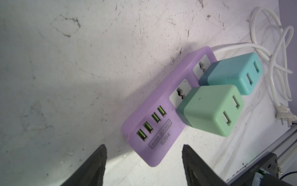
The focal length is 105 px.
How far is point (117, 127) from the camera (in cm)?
12.5
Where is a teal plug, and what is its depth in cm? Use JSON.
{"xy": [231, 72], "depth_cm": 10.7}
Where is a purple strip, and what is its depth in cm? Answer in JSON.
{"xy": [157, 103], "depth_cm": 11.4}
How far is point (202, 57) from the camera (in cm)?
14.0
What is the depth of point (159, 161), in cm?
11.2
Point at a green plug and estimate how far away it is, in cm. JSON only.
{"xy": [210, 110], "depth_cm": 8.8}
